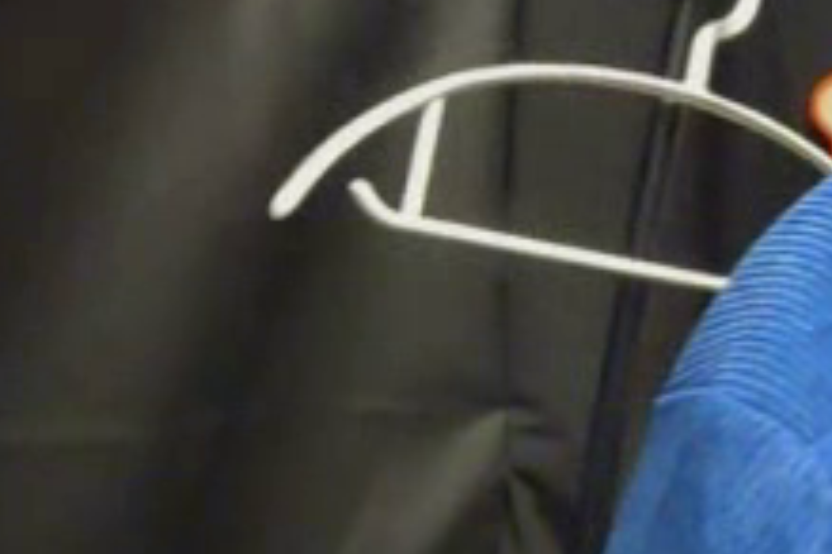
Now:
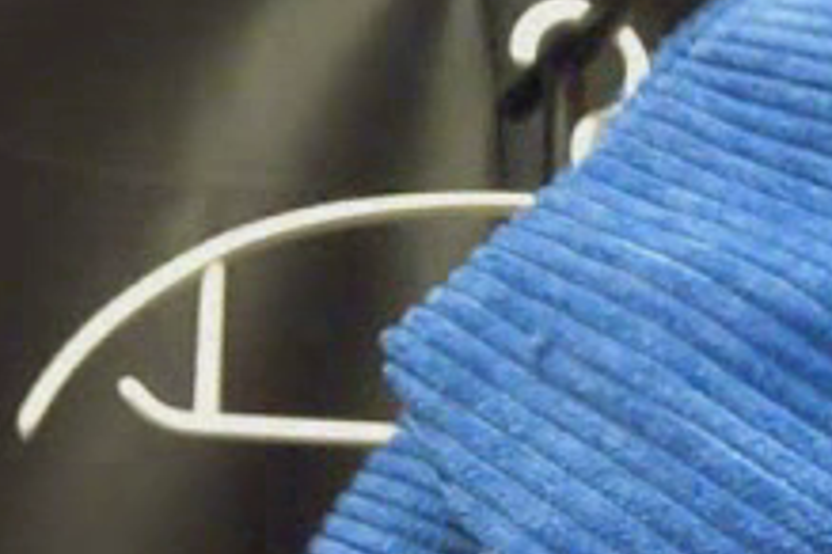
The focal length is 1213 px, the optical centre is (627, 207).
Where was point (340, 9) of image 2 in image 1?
out of view
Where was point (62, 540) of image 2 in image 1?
[119, 259]
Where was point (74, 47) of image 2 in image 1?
out of view
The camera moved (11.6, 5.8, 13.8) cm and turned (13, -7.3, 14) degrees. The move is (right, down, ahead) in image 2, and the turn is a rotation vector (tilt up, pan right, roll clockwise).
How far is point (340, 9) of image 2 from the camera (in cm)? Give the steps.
Same point in image 1: out of view, so can't triangulate
Estimated depth ~ 93.3 cm
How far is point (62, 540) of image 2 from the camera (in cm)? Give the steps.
Same point in image 1: (119, 259)
Lens distortion: too large to triangulate
Estimated depth ~ 59.2 cm
